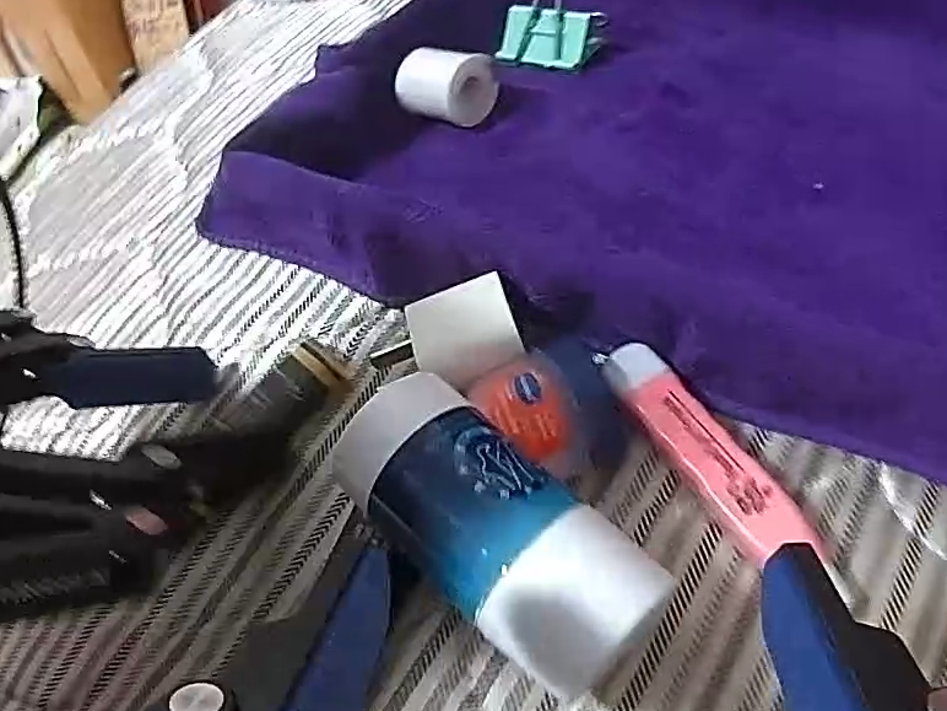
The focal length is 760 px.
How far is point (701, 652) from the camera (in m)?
0.16
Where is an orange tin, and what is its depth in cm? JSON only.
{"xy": [537, 413], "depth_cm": 18.5}
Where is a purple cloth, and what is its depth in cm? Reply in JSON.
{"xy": [807, 216], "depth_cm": 23.3}
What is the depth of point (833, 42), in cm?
29.0
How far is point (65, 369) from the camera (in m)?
0.19
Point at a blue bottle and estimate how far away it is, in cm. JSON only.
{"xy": [513, 511], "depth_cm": 14.7}
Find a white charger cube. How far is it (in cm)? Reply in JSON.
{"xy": [458, 327], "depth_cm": 19.8}
